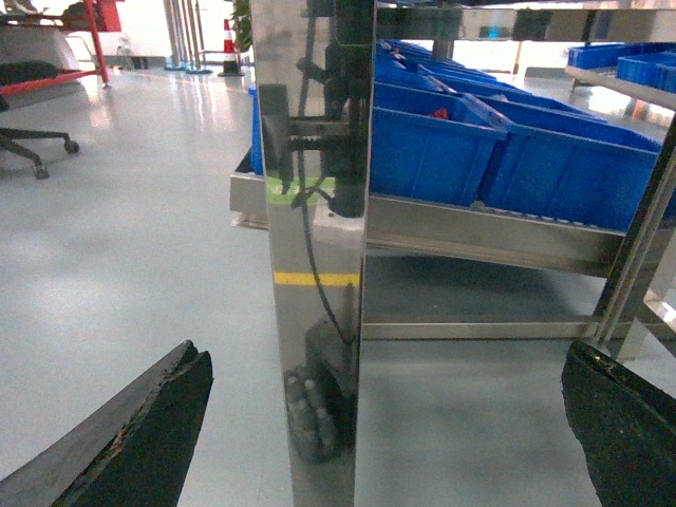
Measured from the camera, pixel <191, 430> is 4 inches away.
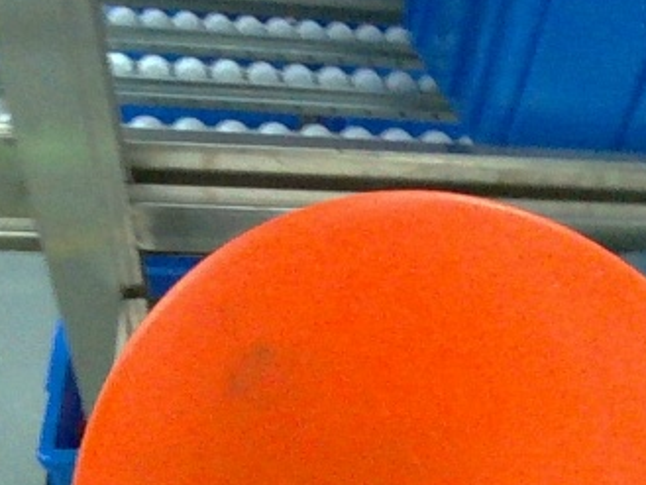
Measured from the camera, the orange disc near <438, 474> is 3 inches away.
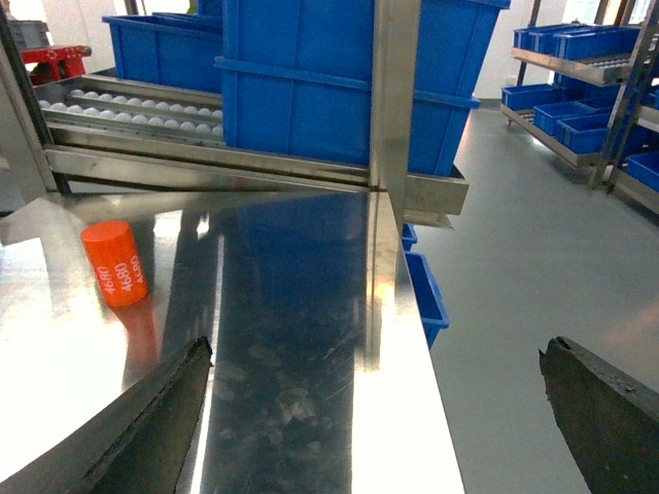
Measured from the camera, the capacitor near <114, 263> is 17 inches away.
